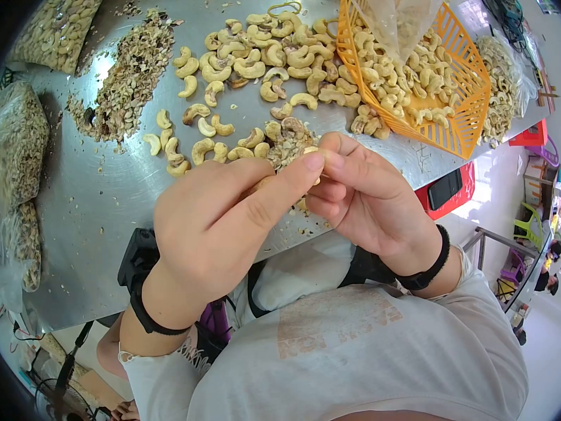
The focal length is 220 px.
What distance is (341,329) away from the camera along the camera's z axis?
166 mm

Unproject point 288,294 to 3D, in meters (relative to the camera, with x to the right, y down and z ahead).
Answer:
(0.009, 0.108, 0.265)

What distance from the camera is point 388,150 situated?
0.740 feet

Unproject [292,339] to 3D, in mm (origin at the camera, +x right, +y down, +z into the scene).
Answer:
(8, 113, 165)

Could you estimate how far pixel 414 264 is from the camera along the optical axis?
0.541ft

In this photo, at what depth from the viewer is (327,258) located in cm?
29.3

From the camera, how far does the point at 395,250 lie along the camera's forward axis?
5.94 inches

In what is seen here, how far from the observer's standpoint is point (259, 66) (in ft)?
0.574

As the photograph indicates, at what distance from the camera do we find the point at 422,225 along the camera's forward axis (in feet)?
0.456

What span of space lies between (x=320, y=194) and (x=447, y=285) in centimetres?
19.9

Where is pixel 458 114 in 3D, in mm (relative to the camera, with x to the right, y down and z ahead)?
(255, -142, 209)

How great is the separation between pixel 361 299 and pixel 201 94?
10.53 inches

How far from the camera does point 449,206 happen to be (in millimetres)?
531

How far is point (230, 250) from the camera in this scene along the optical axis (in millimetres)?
97

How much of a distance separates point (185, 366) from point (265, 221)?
224mm
